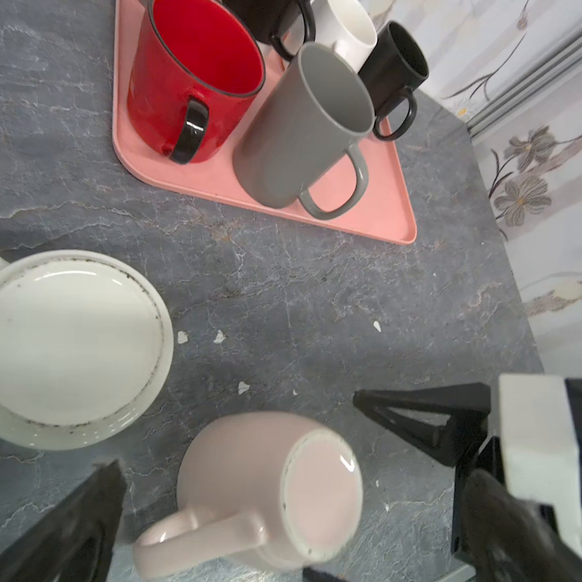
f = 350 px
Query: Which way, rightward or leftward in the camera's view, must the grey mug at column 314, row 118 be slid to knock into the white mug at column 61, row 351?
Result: leftward
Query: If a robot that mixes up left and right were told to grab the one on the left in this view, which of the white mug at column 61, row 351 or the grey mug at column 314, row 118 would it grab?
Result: the grey mug
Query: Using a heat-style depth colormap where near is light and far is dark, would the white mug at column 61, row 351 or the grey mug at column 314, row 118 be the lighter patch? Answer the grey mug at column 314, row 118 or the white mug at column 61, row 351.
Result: the white mug
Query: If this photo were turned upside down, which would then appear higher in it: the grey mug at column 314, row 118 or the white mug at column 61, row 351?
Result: the white mug
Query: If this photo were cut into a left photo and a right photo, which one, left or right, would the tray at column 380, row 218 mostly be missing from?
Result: left
